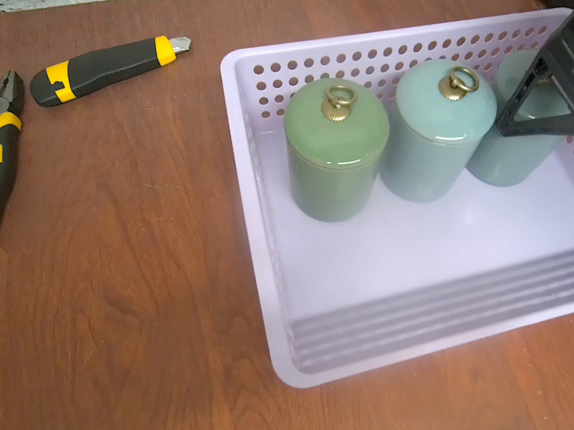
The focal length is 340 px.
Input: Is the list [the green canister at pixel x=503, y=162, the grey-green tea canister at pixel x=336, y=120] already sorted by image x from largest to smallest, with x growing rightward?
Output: yes
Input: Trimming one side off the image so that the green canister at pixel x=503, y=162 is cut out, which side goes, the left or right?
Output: right
